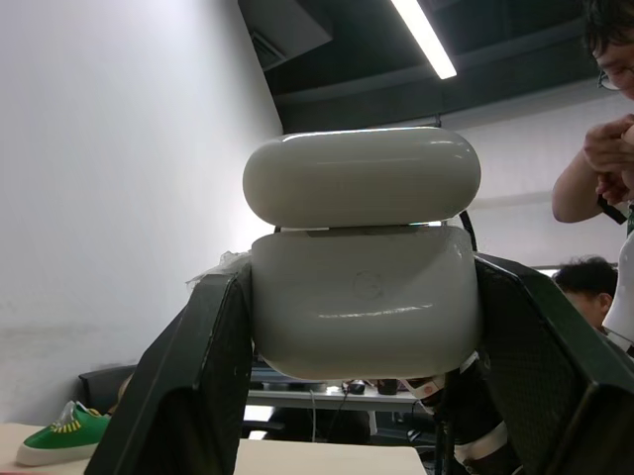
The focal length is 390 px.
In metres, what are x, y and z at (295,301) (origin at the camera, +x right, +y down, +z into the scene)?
(-0.003, 0.013, 0.087)

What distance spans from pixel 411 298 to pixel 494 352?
0.021 metres

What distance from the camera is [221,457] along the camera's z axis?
0.223 feet

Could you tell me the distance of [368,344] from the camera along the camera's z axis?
83 mm

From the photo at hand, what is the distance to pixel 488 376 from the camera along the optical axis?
0.283 feet

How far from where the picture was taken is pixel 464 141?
8.6 centimetres

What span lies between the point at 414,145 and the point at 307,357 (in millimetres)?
51

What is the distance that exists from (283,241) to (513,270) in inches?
1.99

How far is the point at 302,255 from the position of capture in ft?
0.299

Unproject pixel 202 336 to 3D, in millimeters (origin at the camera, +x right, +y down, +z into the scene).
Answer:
(-18, 16, 65)

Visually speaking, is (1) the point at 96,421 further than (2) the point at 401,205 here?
Yes

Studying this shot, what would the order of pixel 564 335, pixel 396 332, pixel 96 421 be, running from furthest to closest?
1. pixel 96 421
2. pixel 396 332
3. pixel 564 335

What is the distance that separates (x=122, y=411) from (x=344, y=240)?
5.5cm

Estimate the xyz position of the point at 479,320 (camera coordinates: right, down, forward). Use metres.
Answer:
(0.038, 0.018, 0.086)

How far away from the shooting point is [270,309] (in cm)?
8.8

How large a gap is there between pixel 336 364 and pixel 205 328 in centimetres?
3.1

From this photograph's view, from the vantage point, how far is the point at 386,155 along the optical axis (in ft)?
0.271

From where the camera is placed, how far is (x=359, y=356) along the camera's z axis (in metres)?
0.084

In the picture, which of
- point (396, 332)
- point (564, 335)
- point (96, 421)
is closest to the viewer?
point (564, 335)

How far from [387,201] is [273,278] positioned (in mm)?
31

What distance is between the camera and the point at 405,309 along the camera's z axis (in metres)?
0.084

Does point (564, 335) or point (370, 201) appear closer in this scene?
point (564, 335)
